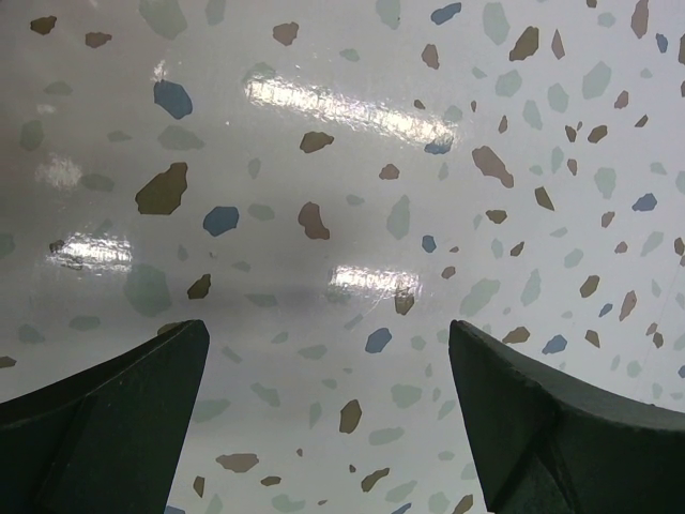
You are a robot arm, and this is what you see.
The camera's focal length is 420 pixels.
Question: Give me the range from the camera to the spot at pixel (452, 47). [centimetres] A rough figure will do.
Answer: 19 centimetres

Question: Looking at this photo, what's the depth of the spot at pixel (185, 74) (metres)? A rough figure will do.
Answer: 0.16 metres

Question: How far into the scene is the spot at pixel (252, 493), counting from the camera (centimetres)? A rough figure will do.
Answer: 22 centimetres

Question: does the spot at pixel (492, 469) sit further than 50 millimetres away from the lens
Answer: yes

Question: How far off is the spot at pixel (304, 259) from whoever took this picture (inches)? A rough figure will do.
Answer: 8 inches

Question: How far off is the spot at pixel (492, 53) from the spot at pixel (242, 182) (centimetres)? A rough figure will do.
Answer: 13 centimetres

